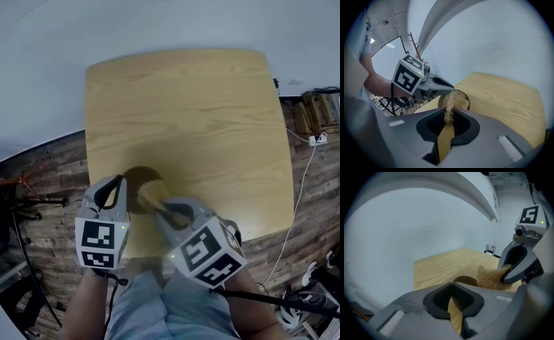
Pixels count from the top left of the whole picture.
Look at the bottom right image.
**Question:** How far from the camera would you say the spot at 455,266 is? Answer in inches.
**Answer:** Its depth is about 11.0 in.

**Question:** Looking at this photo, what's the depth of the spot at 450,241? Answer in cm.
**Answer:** Roughly 45.4 cm from the viewpoint.

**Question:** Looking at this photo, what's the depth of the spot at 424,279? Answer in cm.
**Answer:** The depth is 20.5 cm.

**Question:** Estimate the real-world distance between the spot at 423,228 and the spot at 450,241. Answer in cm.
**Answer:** Straight line: 24.9 cm.

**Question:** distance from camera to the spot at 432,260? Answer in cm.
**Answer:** 34.0 cm.

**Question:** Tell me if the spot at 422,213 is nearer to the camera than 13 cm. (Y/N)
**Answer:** N

